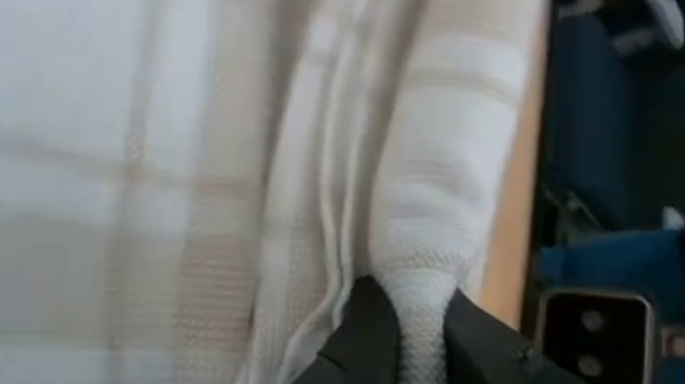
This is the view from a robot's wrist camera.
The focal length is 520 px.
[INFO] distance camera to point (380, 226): 10.3 cm.
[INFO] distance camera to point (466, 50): 12.0 cm.
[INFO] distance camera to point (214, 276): 10.1 cm.
